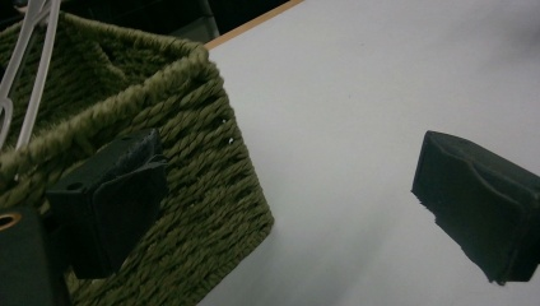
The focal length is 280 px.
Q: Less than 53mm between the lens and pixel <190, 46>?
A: No.
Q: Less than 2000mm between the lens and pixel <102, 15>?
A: Yes.
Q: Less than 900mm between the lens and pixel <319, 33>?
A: Yes.
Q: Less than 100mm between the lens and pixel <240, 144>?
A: No.
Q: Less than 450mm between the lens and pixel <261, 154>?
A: Yes.
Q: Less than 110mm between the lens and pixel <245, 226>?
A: No.
